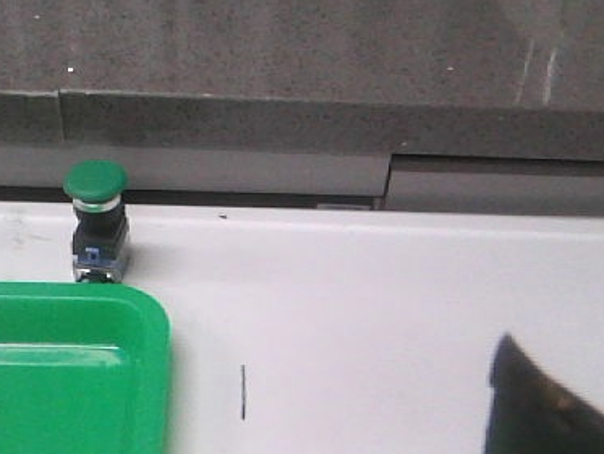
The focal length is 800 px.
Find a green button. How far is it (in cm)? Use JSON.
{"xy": [93, 182], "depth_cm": 47.8}
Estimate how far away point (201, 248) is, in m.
0.546
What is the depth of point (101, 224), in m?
0.489
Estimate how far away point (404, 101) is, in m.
0.522
